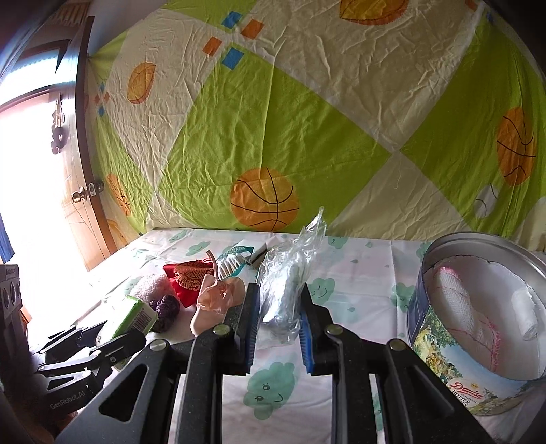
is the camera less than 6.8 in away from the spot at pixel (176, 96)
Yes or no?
no
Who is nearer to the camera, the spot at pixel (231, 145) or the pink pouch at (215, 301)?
Pretty sure it's the pink pouch at (215, 301).
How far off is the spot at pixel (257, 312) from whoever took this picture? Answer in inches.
Depth: 3.9 in.
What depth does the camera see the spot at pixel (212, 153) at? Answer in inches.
Roughly 15.2 in from the viewpoint.
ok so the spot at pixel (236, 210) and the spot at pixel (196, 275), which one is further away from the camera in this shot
The spot at pixel (236, 210) is the farther one.
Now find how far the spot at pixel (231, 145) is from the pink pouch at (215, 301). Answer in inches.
Approximately 11.0 in.
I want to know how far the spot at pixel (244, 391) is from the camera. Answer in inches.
6.3 in.
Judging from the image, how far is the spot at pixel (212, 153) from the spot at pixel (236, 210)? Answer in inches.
I get 5.2 in.
